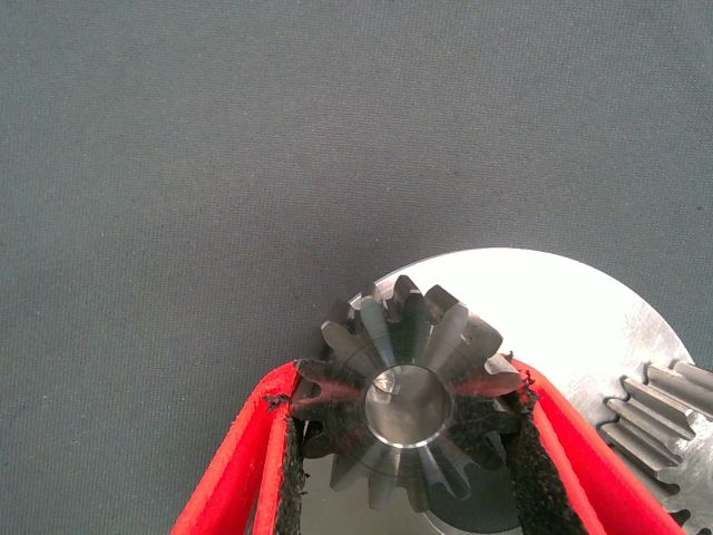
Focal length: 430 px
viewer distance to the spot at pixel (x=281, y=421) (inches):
2.9
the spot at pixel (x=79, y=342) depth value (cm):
13.6
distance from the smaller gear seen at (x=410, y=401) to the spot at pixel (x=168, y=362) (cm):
9.2
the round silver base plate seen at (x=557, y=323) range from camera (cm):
12.8
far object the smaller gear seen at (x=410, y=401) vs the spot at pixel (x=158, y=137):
spot at pixel (x=158, y=137)
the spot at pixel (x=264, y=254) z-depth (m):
0.134
